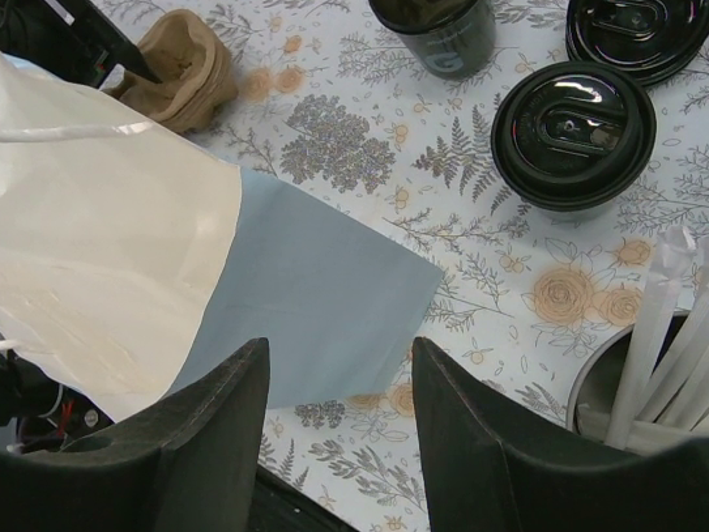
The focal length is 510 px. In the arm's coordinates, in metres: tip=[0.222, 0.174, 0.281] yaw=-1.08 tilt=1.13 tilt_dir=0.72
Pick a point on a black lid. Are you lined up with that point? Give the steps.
Black lid: pixel (640, 20)
Spot straight below the gripper: (500, 373)
Error right in the picture: about 0.115 m
Error up in the picture: about 0.232 m
Picture right, in the arm's axes = (cos(yaw), sin(yaw)) = (cos(-1.08), sin(-1.08)) = (0.471, -0.882)
Picture up, in the arm's axes = (-sin(yaw), cos(yaw)) = (0.882, 0.471)
Move = error right * picture right + error up * picture up = 0.115 * (0.471, -0.882) + 0.232 * (0.882, 0.471) = (0.259, 0.008) m
Goal = tip + move = (0.222, 0.174) + (0.259, 0.008) = (0.481, 0.182) m
Length of the move = sqrt(0.259^2 + 0.008^2) = 0.259 m
Lined up (within 0.02 m)? 0.259 >= 0.02, so no
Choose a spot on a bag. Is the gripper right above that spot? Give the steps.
Bag: pixel (118, 251)
Spot straight below the gripper: (500, 373)
Error right in the picture: about -0.097 m
Error up in the picture: about 0.042 m
Picture right, in the arm's axes = (cos(yaw), sin(yaw)) = (cos(-1.08), sin(-1.08)) = (0.471, -0.882)
Picture up, in the arm's axes = (-sin(yaw), cos(yaw)) = (0.882, 0.471)
Move = error right * picture right + error up * picture up = -0.097 * (0.471, -0.882) + 0.042 * (0.882, 0.471) = (-0.009, 0.105) m
Goal = tip + move = (0.222, 0.174) + (-0.009, 0.105) = (0.213, 0.279) m
Length of the move = sqrt((-0.009)^2 + 0.105^2) = 0.105 m
Lined up (within 0.02 m)? 0.105 >= 0.02, so no
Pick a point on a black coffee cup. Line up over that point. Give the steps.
Black coffee cup: pixel (435, 4)
Spot straight below the gripper: (500, 373)
Error right in the picture: about -0.028 m
Error up in the picture: about 0.305 m
Picture right, in the arm's axes = (cos(yaw), sin(yaw)) = (cos(-1.08), sin(-1.08)) = (0.471, -0.882)
Picture up, in the arm's axes = (-sin(yaw), cos(yaw)) = (0.882, 0.471)
Move = error right * picture right + error up * picture up = -0.028 * (0.471, -0.882) + 0.305 * (0.882, 0.471) = (0.256, 0.168) m
Goal = tip + move = (0.222, 0.174) + (0.256, 0.168) = (0.478, 0.342) m
Length of the move = sqrt(0.256^2 + 0.168^2) = 0.306 m
Lined up to begin with (within 0.02 m)? 0.306 >= 0.02, so no
